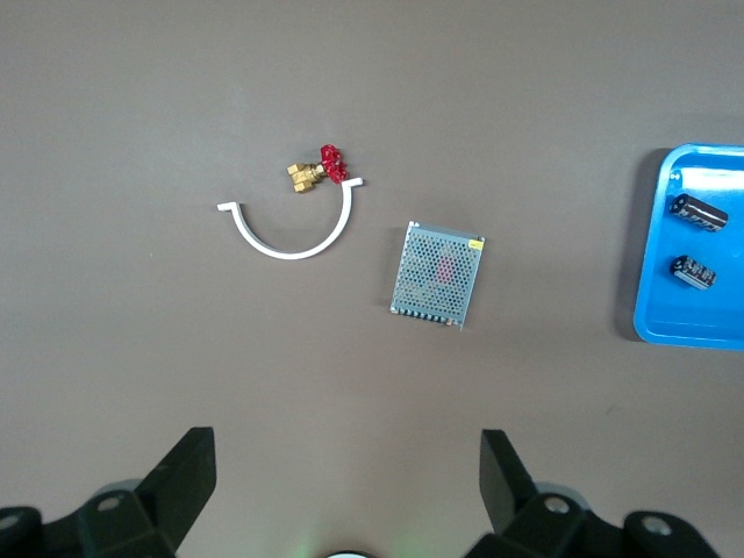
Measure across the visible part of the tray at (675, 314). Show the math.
True size ≈ 26.5 cm
Edges: (688, 144), (688, 345)
Size in pixels = 345 − 144 = 201 px
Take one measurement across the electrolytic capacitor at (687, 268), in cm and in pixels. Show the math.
True size ≈ 6.0 cm
Edges: (673, 260), (712, 284)
Size in pixels = √((712 − 673)² + (284 − 260)²) = 46 px
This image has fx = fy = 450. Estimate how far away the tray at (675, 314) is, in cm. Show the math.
Distance = focal length × true size / size in pixels = 450 × 26.5 / 201 = 59.3 cm
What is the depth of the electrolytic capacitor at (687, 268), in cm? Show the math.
Distance = focal length × true size / size in pixels = 450 × 6.0 / 46 = 58.7 cm
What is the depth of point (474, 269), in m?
0.591
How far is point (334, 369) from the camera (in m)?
0.663
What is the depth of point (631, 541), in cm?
9.4
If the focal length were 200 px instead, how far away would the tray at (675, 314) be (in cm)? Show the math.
Distance = focal length × true size / size in pixels = 200 × 26.5 / 201 = 26.4 cm
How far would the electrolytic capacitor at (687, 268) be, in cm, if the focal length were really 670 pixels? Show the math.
Distance = focal length × true size / size in pixels = 670 × 6.0 / 46 = 87.4 cm
